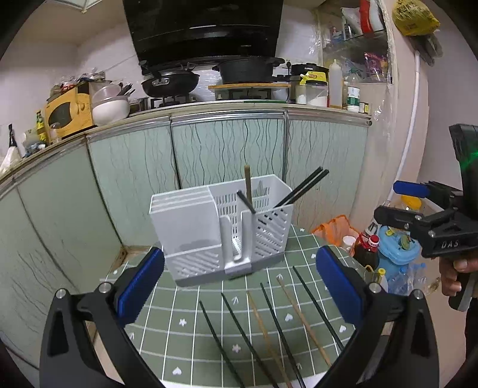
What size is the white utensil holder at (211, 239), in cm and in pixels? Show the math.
Physical size ≈ 23.5 cm
Opposite edges: (160, 242), (291, 218)
Size in pixels = √((291 − 160)² + (242 − 218)²) = 133 px
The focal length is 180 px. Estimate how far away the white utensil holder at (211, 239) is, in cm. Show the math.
Distance from the camera = focal length × physical size / size in pixels = 180 × 23.5 / 133 = 31.8 cm
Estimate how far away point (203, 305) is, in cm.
30.2
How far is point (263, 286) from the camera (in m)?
0.342
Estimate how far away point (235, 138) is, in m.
0.689
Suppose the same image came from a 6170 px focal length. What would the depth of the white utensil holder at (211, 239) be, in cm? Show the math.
Distance from the camera = focal length × physical size / size in pixels = 6170 × 23.5 / 133 = 1090.2 cm
